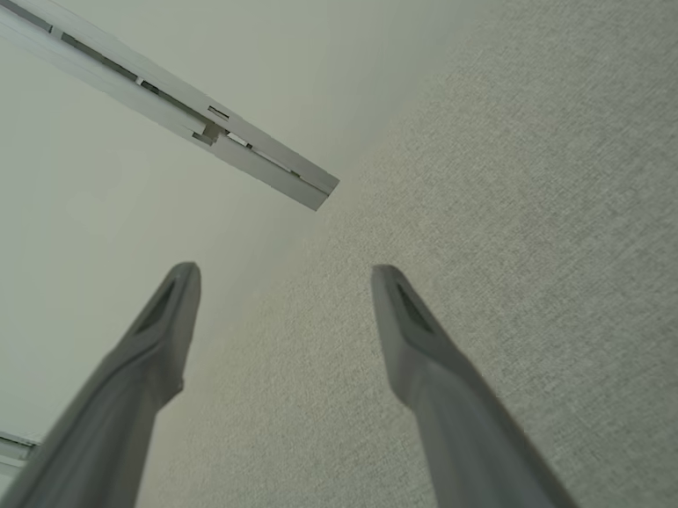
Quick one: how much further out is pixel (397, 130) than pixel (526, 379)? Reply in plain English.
Compared with pixel (526, 379), pixel (397, 130) is farther from the lens by 8.0 inches.
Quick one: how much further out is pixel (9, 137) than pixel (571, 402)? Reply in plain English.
Compared with pixel (571, 402), pixel (9, 137) is farther from the lens by 17.9 inches.
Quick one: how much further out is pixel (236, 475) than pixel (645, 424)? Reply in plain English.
Compared with pixel (645, 424), pixel (236, 475) is farther from the lens by 7.1 inches.
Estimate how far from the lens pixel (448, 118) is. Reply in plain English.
Pixel (448, 118) sits 12.9 inches from the camera.
